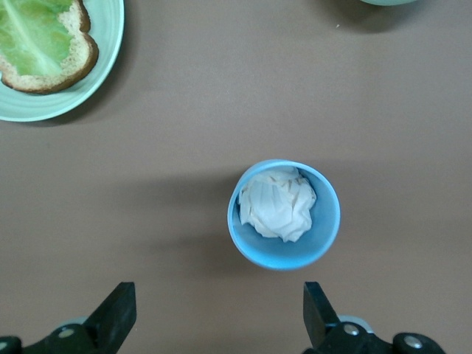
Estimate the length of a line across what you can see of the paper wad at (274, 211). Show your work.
True size ≈ 6.4 cm
Opposite edges: (270, 237), (282, 167)
Size in the image = sqrt((282 - 270)^2 + (237 - 167)^2) = 71 px
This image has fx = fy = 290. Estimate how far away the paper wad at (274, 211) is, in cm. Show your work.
Distance from the camera = focal length * true size / size in the image = 290 * 6.4 / 71 = 26.1 cm
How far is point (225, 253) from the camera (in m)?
0.311
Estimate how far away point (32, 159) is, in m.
0.290
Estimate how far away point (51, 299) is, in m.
0.316
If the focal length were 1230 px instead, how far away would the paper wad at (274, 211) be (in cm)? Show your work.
Distance from the camera = focal length * true size / size in the image = 1230 * 6.4 / 71 = 110.9 cm
